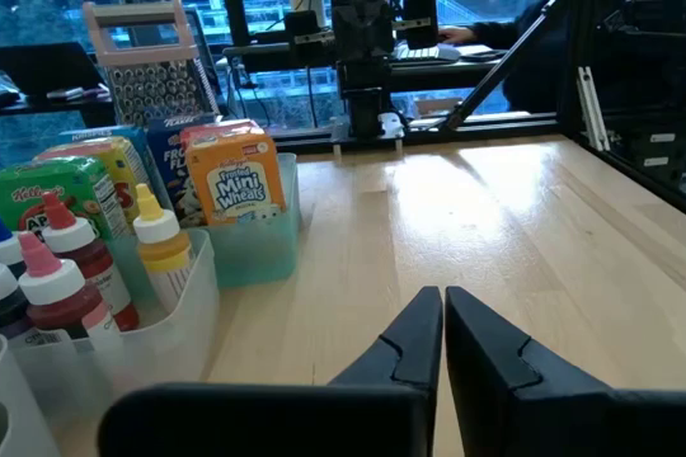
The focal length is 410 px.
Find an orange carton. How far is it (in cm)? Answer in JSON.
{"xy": [233, 164], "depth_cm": 36.8}
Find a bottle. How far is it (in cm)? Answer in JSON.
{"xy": [69, 234], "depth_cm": 28.5}
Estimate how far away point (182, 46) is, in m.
0.526
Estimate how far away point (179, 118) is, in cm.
43.5
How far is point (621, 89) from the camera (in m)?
0.776
